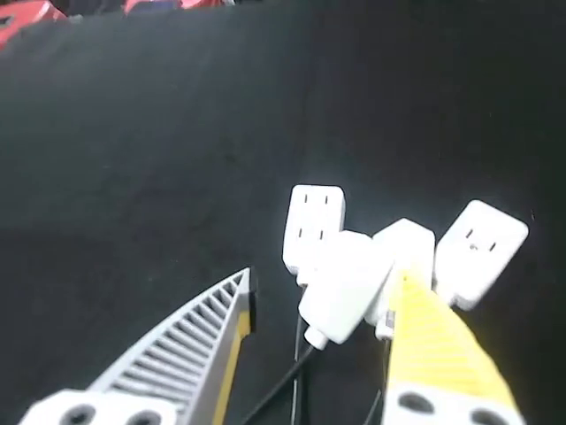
Prompt: Say the depth of the spot at pixel (354, 405). Reply in plain English.
Response: Relative to the camera, the spot at pixel (354, 405) sits at a depth of 19.1 centimetres.

Prompt: Give me the range from the camera to the spot at pixel (556, 188). Reply in plain English.
Response: The spot at pixel (556, 188) is at a depth of 23.4 centimetres.

Prompt: Find out if the spot at pixel (269, 96) is farther than 10 centimetres from the camera
Response: Yep.

Prompt: What distance separates the spot at pixel (269, 96) from the spot at pixel (554, 102)? Reply in plain English.
Response: From the spot at pixel (269, 96) to the spot at pixel (554, 102) it is 20.1 centimetres.

Prompt: What's the extra depth of the spot at pixel (554, 102) beyond the spot at pixel (562, 242)? Reply in plain English.
Response: Seen from the camera, the spot at pixel (554, 102) lies further off than the spot at pixel (562, 242) by about 5.3 centimetres.

Prompt: Give me the range from the camera to the spot at pixel (342, 271). Reply in plain English.
Response: The depth of the spot at pixel (342, 271) is 19.7 centimetres.

Prompt: Checking: how far is the spot at pixel (238, 85) from my camera right now? Reply in plain English.
Response: The estimated depth of the spot at pixel (238, 85) from the camera is 34.3 centimetres.

